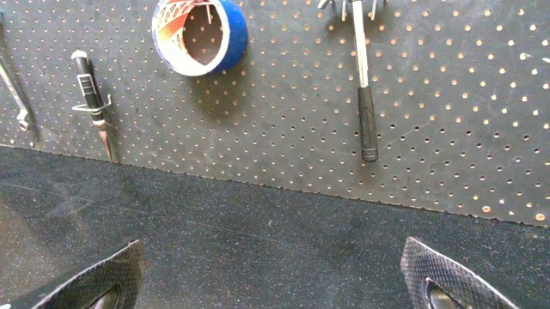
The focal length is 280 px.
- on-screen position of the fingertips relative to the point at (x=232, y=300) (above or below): above
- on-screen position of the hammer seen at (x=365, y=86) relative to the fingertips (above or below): above
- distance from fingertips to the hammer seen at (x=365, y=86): 25.2 centimeters
